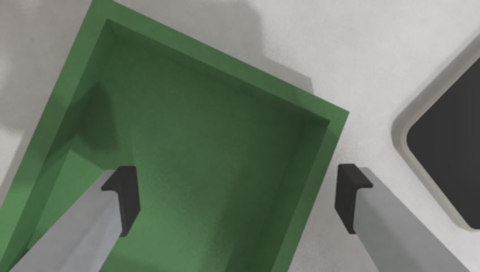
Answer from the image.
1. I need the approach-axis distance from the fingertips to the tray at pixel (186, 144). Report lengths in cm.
~2.8cm
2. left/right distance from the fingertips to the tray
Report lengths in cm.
left 2.2cm
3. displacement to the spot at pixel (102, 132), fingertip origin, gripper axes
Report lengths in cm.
left 5.6cm, up 1.4cm, forward 2.3cm
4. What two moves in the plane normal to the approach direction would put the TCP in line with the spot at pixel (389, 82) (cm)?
right 7.7cm, up 3.0cm
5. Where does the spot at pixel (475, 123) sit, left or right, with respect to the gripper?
right
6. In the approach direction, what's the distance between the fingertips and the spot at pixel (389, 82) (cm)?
~5.8cm
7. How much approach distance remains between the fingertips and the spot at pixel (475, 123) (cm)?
~5.3cm
